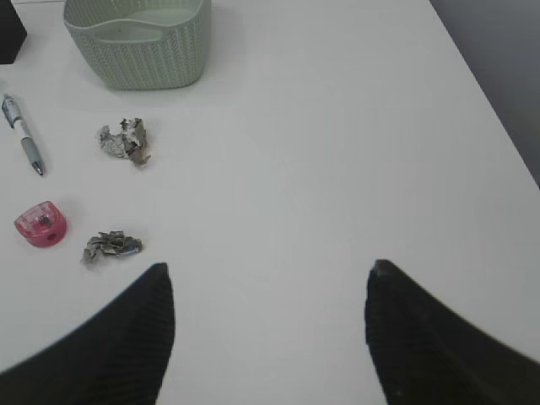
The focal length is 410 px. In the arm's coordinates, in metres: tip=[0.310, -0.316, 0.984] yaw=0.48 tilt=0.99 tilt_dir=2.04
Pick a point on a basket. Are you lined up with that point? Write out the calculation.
Basket: pixel (139, 43)
Where the gripper would land if it went straight down: (263, 382)
Offset right in the image ≈ -0.127 m
Offset up in the image ≈ 0.322 m
Image right, in the arm's axes = (cos(yaw), sin(yaw)) = (cos(0.48), sin(0.48)) = (0.887, 0.462)
Image up, in the arm's axes = (-sin(yaw), cos(yaw)) = (-0.462, 0.887)
Move = offset right × image right + offset up × image up = -0.127 × (0.887, 0.462) + 0.322 × (-0.462, 0.887) = (-0.261, 0.227) m
Target = tip + move = (0.310, -0.316) + (-0.261, 0.227) = (0.049, -0.089) m
Length of the move = √((-0.261)² + 0.227²) = 0.346 m
Lined up (within 0.02 m)? 0.346 ≥ 0.02, so no
